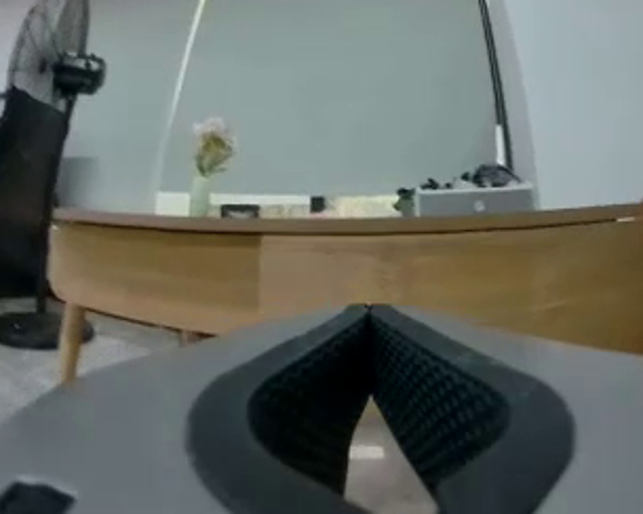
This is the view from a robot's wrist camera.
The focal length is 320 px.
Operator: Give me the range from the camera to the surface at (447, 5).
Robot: 123.2 centimetres
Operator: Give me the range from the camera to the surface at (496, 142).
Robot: 126.0 centimetres
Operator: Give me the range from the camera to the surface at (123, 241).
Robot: 40.3 centimetres
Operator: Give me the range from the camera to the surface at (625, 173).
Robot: 93.2 centimetres
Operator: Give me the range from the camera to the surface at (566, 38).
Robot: 92.6 centimetres
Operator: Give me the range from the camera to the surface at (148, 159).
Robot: 163.3 centimetres
